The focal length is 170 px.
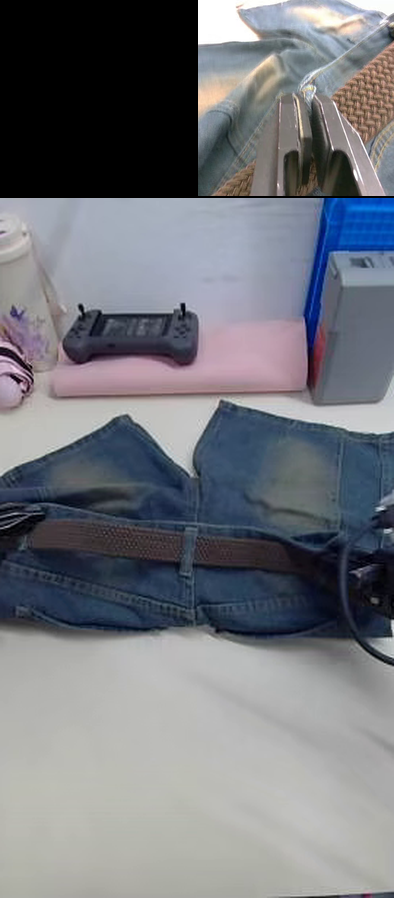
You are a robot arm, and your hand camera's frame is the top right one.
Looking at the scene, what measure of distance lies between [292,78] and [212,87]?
10.4 centimetres

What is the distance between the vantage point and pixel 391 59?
0.11 meters

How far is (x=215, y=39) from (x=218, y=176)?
24.1 centimetres

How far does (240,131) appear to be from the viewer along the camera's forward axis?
0.17m

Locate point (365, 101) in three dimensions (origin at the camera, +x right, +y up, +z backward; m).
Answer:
(0.039, -0.002, -0.096)

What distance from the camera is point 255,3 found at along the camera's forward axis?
0.38 meters

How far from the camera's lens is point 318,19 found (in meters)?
0.35

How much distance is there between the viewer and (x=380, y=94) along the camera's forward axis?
99 mm

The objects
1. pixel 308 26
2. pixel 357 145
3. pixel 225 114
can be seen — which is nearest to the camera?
pixel 357 145

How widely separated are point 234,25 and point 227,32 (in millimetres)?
27

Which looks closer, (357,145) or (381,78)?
(357,145)

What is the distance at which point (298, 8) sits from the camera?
0.38m

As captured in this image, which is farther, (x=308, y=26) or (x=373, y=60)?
(x=308, y=26)

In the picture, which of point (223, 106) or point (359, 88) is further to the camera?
point (223, 106)

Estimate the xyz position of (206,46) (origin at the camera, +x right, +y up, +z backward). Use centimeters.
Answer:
(-14.6, 8.4, -26.8)

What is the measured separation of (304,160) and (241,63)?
0.680 ft

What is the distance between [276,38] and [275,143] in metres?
0.26

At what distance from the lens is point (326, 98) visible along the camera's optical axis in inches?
3.18

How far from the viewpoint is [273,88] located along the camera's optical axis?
0.21 meters

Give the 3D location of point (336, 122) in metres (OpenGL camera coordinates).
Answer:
(0.016, -0.010, -0.068)

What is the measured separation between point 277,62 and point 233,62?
0.06 meters

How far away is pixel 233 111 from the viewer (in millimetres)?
171

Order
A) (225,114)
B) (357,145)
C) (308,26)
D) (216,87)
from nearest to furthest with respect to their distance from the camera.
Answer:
(357,145)
(225,114)
(216,87)
(308,26)
